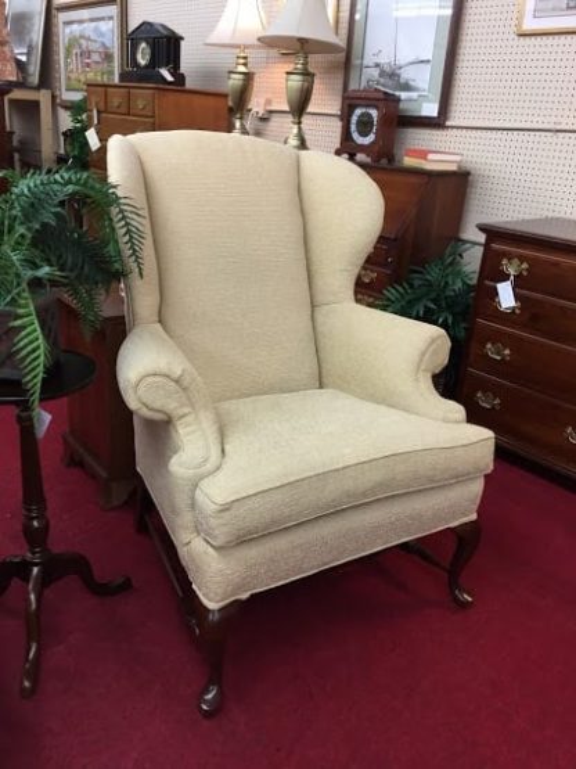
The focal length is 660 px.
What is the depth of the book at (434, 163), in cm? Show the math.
Opposite edges: (402, 161), (459, 167)
True size ≈ 23.8 cm
Size in the image = √((459 - 402)² + (167 - 161)²) = 57 px
Distance from the camera = focal length · true size / size in the image = 660 · 23.8 / 57 = 275.6 cm
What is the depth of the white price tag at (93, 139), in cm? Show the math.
Opposite edges: (89, 128), (97, 151)
True size ≈ 13.9 cm
Size in the image = √((97 - 89)² + (151 - 128)²) = 24 px
Distance from the camera = focal length · true size / size in the image = 660 · 13.9 / 24 = 382.2 cm
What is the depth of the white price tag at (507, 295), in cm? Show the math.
Opposite edges: (503, 281), (508, 311)
True size ≈ 10.9 cm
Size in the image = √((508 - 503)² + (311 - 281)²) = 30 px
Distance from the camera = focal length · true size / size in the image = 660 · 10.9 / 30 = 239.8 cm
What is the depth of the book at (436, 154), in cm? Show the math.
Opposite edges: (403, 151), (460, 159)
True size ≈ 24.2 cm
Size in the image = √((460 - 403)² + (159 - 151)²) = 58 px
Distance from the camera = focal length · true size / size in the image = 660 · 24.2 / 58 = 275.4 cm
